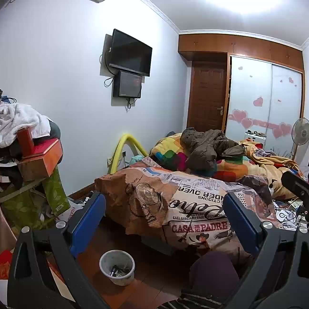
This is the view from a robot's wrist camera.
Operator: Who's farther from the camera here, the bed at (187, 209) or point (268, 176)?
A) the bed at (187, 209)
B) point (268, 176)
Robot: B
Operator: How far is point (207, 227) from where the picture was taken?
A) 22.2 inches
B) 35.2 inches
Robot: A
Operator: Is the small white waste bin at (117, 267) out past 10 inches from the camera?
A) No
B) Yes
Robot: B
